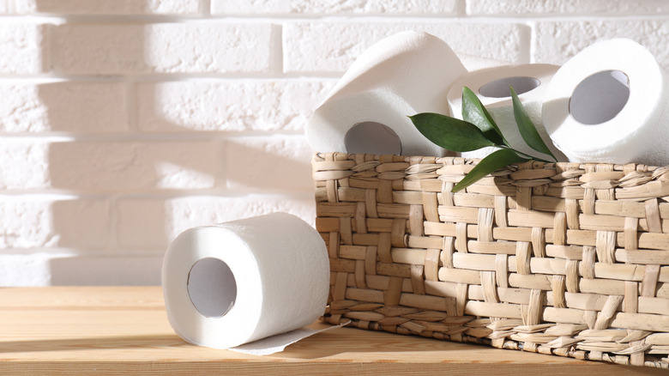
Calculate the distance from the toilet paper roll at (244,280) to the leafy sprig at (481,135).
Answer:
about 228mm
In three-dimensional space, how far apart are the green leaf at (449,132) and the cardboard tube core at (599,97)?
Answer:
about 123mm
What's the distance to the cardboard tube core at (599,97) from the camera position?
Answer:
about 728mm
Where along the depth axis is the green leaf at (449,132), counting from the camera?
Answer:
about 747mm
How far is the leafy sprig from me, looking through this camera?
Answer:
about 744mm
